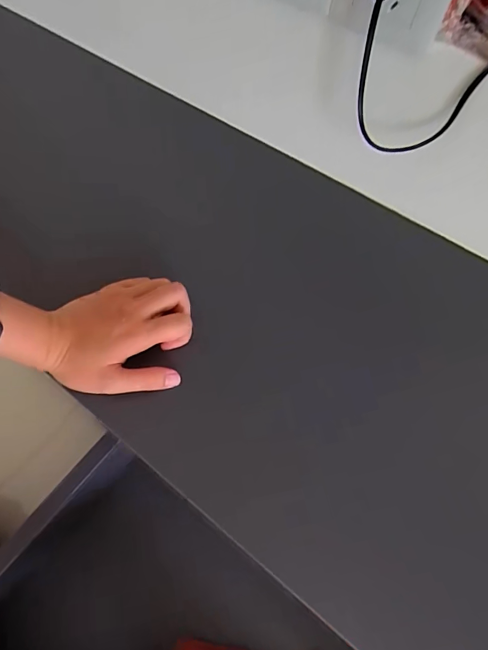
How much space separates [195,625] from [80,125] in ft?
2.765

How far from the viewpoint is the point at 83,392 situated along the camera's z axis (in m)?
0.323

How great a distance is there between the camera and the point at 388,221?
472mm

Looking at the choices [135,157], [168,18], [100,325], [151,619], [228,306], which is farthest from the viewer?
[135,157]

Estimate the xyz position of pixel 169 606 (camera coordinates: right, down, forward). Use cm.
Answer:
(-8.5, 31.6, 44.8)

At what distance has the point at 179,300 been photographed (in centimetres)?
34.6

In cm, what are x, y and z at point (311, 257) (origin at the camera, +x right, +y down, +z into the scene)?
(8.5, -8.6, 53.0)

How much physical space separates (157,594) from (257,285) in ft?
1.306

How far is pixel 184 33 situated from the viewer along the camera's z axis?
39.6 centimetres

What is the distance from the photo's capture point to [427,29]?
32.6 cm

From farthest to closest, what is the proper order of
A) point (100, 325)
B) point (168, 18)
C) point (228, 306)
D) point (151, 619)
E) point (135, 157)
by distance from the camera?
point (135, 157) > point (228, 306) > point (151, 619) > point (168, 18) > point (100, 325)

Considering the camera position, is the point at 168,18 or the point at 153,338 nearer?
the point at 153,338

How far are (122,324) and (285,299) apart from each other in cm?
29.0

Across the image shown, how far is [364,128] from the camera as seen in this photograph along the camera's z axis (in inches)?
15.18

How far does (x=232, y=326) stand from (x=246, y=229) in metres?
0.139

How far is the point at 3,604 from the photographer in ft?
1.295

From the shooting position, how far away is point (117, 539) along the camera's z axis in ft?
1.524

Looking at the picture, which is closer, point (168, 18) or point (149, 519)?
point (168, 18)

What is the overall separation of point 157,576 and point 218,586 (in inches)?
2.76

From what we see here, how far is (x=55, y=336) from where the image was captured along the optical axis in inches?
12.20

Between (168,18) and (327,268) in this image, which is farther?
(327,268)

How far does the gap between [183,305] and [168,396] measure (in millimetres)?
295

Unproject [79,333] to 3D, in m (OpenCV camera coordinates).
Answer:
(-0.130, 0.007, 0.314)
